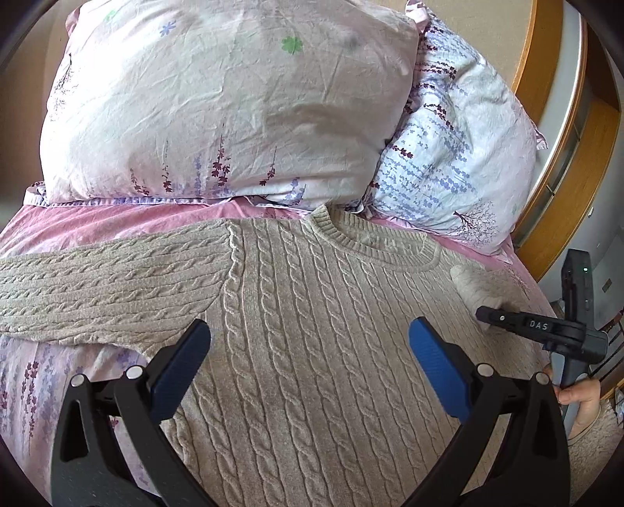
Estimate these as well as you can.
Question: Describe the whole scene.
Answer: A beige cable-knit sweater is spread out on a bed with pink and floral bedding, below two white pillows with floral prints. Two dark gripper jaws with blue pads reach in from the bottom, and at the right a hand holds another dark handheld device near the sweater's sleeve.

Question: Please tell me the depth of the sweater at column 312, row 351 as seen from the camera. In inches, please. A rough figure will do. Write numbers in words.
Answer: Seven inches.

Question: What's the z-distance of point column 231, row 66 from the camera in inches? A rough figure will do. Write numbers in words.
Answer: Six inches.

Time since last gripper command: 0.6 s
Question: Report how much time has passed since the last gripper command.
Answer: 0.6 seconds

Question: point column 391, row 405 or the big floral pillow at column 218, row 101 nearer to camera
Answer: Point column 391, row 405.

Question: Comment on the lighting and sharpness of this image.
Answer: The scene is evenly and fairly brightly lit, and the image is mostly sharp with some wide-angle distortion toward the edges.

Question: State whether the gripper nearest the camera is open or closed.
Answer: The gripper is open, with a wide gap between its two blue-padded jaws.

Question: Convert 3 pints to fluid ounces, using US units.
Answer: 48 US fluid ounces

